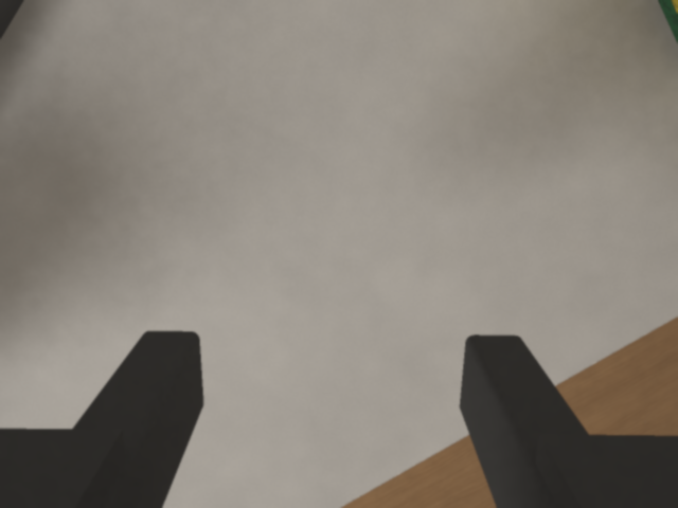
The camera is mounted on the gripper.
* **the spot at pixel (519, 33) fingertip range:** 12.9 cm
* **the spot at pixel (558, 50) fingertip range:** 13.3 cm
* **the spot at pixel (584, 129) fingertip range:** 12.7 cm
